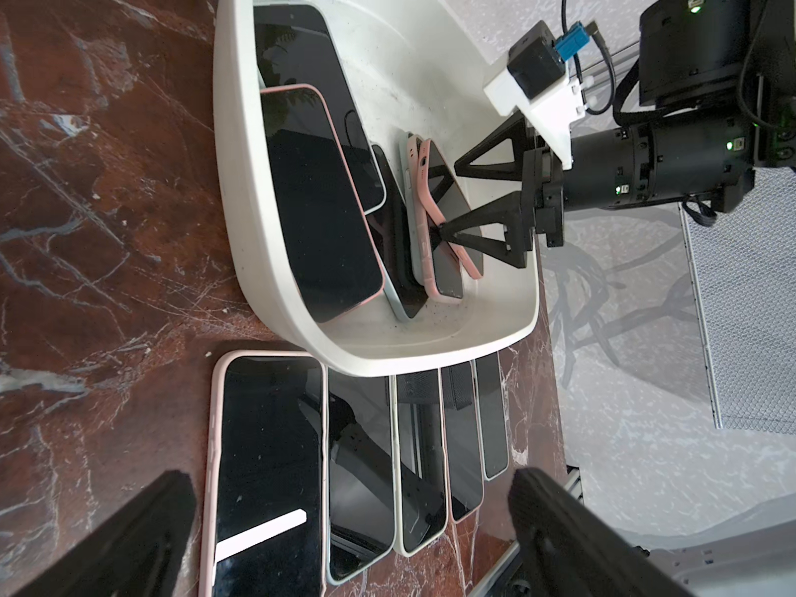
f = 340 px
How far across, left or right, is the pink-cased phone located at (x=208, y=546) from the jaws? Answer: left by 2.8 in
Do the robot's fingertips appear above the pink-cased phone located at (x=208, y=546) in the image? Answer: yes
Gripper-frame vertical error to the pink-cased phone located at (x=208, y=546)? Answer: down by 3.7 in
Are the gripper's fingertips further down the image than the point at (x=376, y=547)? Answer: no
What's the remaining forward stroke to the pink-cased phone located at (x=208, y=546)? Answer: 1.4 in
